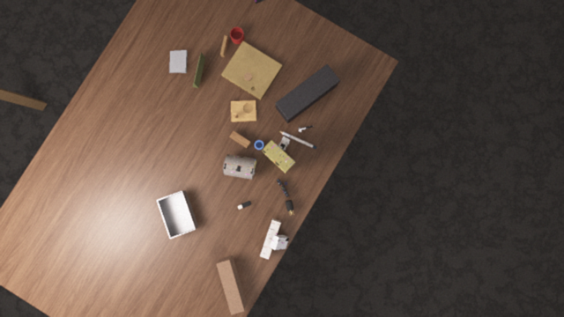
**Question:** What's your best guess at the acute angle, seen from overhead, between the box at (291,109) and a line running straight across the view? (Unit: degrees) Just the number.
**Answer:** 37

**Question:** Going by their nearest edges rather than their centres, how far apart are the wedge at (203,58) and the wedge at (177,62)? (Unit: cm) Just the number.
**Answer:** 3.3

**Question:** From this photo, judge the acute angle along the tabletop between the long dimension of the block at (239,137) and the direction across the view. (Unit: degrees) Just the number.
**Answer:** 33

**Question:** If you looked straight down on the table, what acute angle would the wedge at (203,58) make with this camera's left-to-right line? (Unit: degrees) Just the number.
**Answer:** 78

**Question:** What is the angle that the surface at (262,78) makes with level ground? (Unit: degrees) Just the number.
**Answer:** 0

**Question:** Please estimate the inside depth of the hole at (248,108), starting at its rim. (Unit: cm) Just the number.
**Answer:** 0.7

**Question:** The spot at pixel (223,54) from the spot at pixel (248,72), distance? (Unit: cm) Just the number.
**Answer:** 11.5

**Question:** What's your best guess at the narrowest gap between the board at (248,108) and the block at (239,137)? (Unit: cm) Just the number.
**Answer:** 3.8

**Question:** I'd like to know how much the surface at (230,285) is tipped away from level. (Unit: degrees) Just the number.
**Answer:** 0

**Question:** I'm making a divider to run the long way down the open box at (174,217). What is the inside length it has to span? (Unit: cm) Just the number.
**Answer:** 13.8

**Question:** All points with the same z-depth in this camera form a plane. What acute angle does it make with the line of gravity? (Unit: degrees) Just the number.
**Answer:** 87

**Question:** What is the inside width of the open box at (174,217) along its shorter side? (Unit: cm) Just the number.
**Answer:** 8.9

